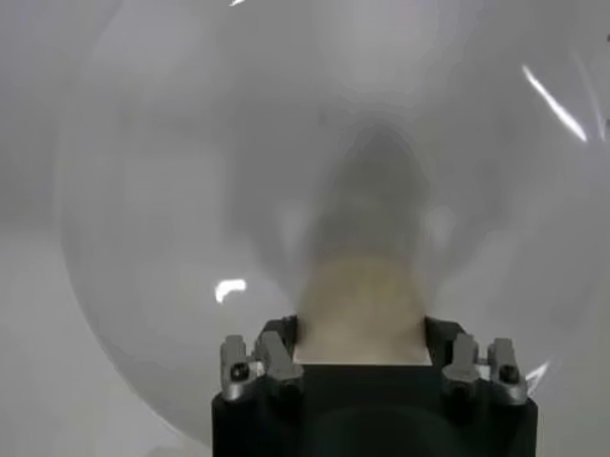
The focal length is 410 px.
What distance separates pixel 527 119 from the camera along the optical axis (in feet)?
0.791

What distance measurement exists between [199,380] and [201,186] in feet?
0.382

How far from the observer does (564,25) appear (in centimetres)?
24.8

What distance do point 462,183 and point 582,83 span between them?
102 mm

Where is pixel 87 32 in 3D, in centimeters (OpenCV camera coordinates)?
(-12.4, -11.2, 24.9)

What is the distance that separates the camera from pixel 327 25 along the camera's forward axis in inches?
9.41

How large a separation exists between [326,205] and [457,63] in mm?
116

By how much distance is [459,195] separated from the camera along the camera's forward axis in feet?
0.820

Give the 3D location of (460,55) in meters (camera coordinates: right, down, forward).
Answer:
(0.093, -0.104, 0.239)

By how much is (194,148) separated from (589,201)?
0.798 ft

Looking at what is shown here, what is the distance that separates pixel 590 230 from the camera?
0.244 m

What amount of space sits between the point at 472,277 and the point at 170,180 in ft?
0.635

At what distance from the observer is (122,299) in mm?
247

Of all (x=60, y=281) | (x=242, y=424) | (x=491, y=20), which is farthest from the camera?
(x=60, y=281)

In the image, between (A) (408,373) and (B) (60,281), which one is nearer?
(A) (408,373)

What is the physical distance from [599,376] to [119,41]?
0.362 metres

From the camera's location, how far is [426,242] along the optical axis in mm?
252

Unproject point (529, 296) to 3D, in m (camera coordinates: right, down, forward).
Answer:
(0.146, 0.044, 0.254)

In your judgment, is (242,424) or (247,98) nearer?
(242,424)

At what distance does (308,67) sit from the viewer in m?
0.243

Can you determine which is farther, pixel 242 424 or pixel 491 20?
pixel 491 20

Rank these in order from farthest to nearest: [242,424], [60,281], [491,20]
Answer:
[60,281] > [491,20] > [242,424]

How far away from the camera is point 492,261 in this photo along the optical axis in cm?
25.3
